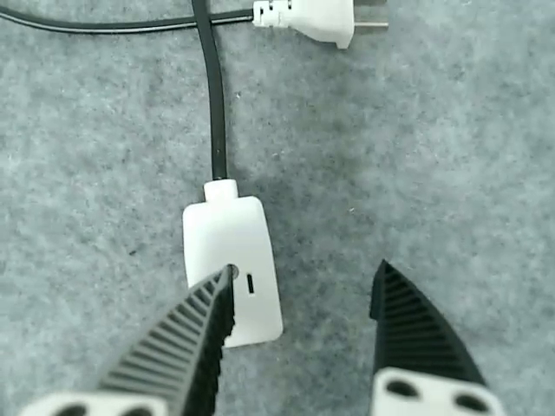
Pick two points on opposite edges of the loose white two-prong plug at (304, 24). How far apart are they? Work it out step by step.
Physical size ≈ 5.5 cm
Opposite edges: (254, 24), (387, 24)
Apparent size = 387 - 254 = 133 px
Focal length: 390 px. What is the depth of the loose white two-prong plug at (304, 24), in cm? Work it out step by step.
Depth = focal length * physical size / apparent size = 390 * 5.5 / 133 = 16.1 cm
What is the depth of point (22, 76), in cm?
15.5
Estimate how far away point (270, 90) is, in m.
0.159
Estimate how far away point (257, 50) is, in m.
0.160
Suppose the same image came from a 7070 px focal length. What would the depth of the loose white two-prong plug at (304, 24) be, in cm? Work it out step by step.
Depth = focal length * physical size / apparent size = 7070 * 5.5 / 133 = 292.4 cm
